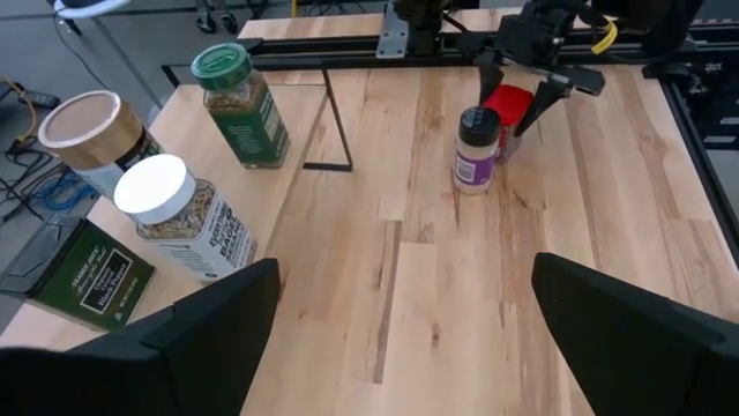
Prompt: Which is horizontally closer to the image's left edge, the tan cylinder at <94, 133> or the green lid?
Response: the tan cylinder

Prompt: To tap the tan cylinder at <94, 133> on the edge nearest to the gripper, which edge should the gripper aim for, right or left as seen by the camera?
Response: right

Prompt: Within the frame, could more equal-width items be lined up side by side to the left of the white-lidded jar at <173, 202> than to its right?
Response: no

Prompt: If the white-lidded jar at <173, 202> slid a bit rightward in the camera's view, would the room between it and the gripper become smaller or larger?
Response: smaller

